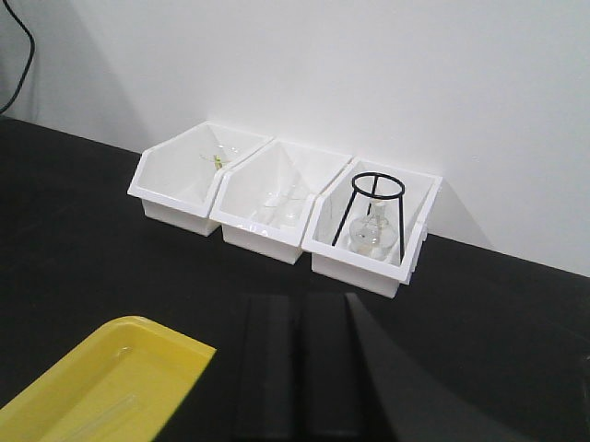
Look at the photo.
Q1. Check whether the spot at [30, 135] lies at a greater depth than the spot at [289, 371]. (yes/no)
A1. Yes

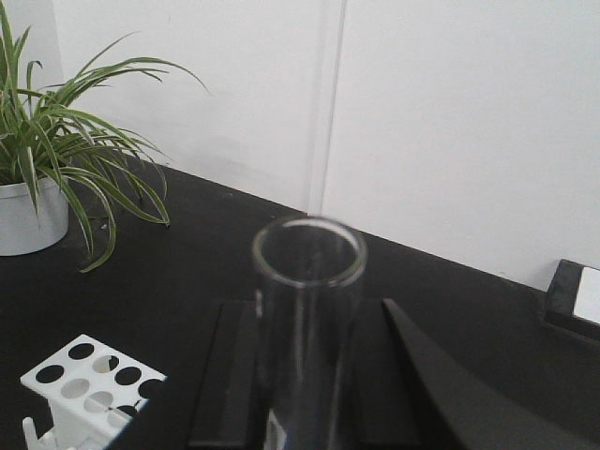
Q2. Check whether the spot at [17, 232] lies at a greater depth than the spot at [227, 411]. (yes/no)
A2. Yes

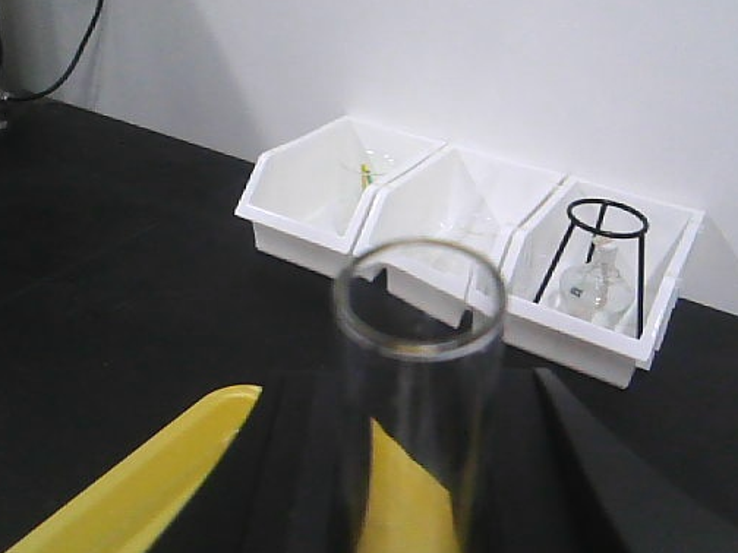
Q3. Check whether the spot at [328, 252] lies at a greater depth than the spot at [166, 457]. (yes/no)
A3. Yes

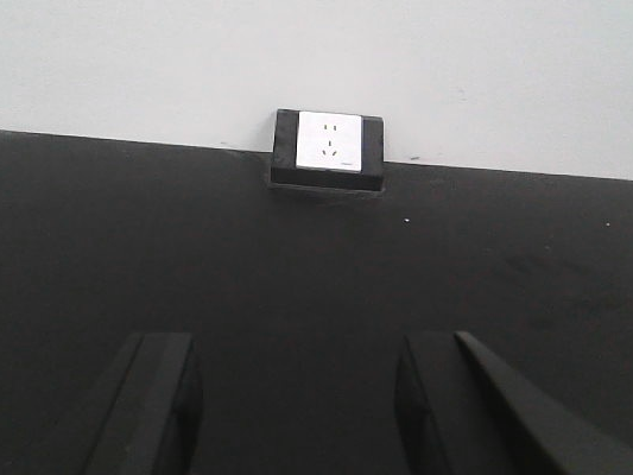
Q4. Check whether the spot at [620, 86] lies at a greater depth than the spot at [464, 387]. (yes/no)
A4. Yes

